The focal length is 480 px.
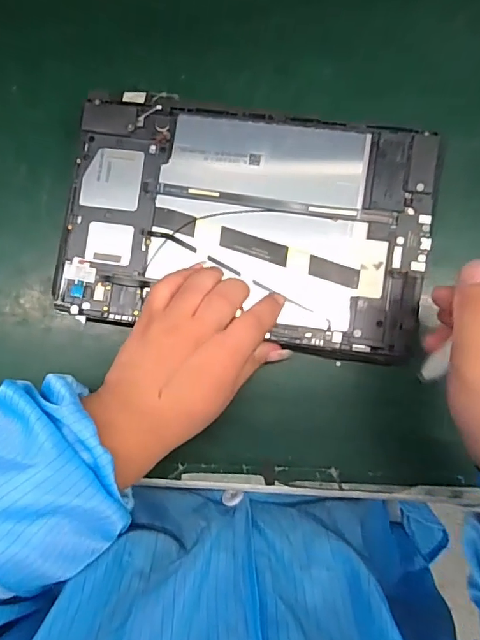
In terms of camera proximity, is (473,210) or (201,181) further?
(473,210)

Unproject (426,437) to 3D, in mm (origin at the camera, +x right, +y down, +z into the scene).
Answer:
(127, 85, 352)

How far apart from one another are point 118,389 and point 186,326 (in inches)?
2.16

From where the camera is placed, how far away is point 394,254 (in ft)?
1.092

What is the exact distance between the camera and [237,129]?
1.108ft

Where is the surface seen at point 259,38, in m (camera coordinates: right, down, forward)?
(0.010, -0.206, 0.369)

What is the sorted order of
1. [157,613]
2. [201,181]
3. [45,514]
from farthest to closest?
[201,181] → [157,613] → [45,514]

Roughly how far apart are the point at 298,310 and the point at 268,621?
0.612 ft

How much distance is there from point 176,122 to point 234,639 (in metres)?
0.320

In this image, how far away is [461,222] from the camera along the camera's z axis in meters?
0.379

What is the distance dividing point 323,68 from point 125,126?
0.152 meters

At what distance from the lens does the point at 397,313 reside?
0.330 meters

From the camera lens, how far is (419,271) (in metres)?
0.332

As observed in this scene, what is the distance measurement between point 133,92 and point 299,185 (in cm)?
13.5

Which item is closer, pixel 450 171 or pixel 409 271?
pixel 409 271

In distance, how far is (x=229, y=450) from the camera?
1.132 feet

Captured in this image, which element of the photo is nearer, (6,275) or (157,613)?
(157,613)

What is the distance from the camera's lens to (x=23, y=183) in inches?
13.83

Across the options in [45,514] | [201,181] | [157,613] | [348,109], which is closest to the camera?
[45,514]

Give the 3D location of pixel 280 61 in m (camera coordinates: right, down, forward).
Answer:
(0.025, -0.188, 0.368)

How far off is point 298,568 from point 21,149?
1.174 ft

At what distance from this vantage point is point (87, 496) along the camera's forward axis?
0.234m

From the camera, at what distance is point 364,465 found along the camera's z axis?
349 mm
